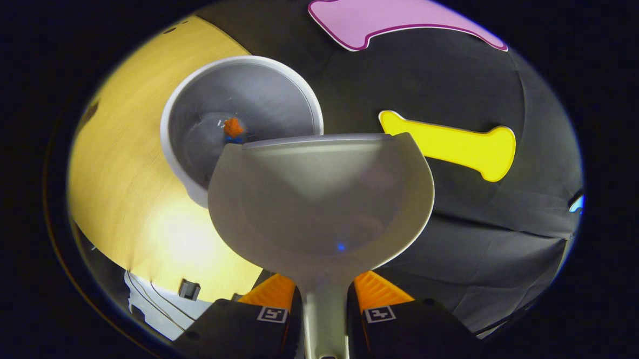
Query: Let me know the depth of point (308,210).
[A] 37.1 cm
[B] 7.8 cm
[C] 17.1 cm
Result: C
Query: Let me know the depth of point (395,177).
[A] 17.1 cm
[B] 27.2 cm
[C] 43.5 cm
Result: A
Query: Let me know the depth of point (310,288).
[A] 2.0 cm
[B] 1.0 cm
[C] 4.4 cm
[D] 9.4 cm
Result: D
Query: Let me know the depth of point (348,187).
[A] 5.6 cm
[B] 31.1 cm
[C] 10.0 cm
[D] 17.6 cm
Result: D
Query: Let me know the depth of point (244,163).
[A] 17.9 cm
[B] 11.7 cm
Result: A
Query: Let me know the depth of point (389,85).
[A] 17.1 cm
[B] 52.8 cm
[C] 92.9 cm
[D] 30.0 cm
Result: D
